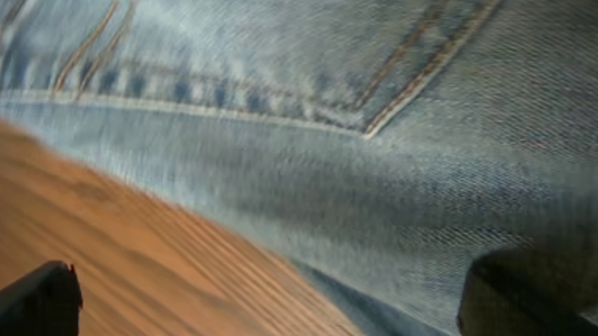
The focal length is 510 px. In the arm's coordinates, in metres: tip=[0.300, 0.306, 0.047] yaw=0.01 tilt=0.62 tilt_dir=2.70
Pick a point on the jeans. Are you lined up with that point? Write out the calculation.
Jeans: at (396, 38)
Where the gripper would land if lowered straight down: (379, 200)
Offset right in the image ≈ 0.002 m
Offset up in the image ≈ 0.045 m
Image right, in the arm's axes = (cos(yaw), sin(yaw)) = (cos(0.01), sin(0.01)) = (1.000, 0.010)
Image up, in the arm's axes = (-sin(yaw), cos(yaw)) = (-0.010, 1.000)
Move = offset right × image right + offset up × image up = 0.002 × (1.000, 0.010) + 0.045 × (-0.010, 1.000) = (0.002, 0.045) m
Goal = tip + move = (0.300, 0.306) + (0.002, 0.045) = (0.302, 0.351) m
Length of the move = √(0.002² + 0.045²) = 0.045 m
Lined up (within 0.02 m)? 0.045 ≥ 0.02, so no
